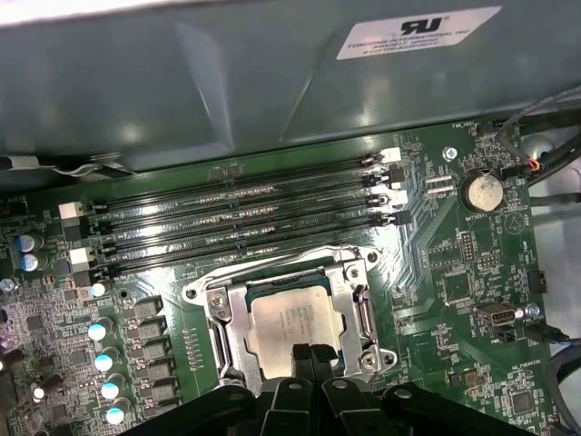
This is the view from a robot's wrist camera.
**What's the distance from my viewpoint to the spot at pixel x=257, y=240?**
About 18.1 cm

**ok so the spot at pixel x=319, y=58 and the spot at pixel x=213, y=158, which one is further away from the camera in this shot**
The spot at pixel x=213, y=158

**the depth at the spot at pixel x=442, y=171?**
About 19.3 cm

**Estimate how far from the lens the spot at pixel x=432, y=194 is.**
About 19.2 cm

